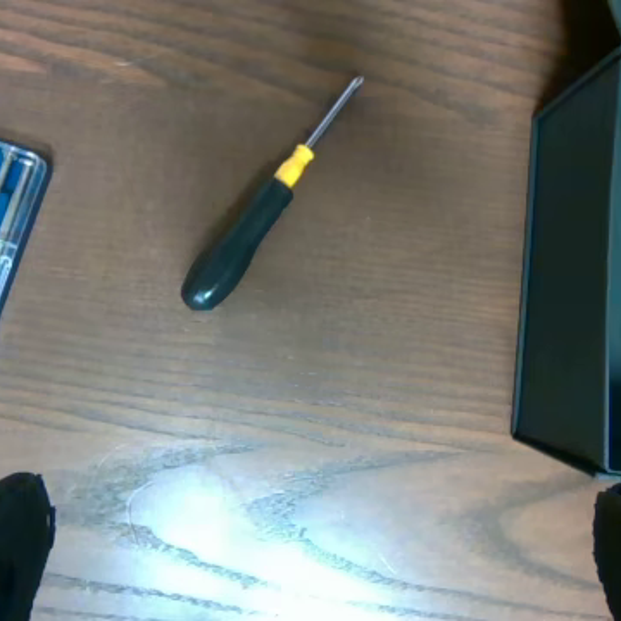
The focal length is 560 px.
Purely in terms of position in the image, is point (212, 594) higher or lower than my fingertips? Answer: lower
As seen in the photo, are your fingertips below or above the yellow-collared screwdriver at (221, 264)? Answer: below
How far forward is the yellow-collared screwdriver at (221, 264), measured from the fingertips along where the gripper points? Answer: 18.5 centimetres
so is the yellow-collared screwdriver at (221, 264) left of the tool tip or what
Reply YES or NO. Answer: YES
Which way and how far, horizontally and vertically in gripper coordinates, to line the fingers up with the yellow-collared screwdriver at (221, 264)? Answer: 5.1 centimetres to the left, 2.8 centimetres down
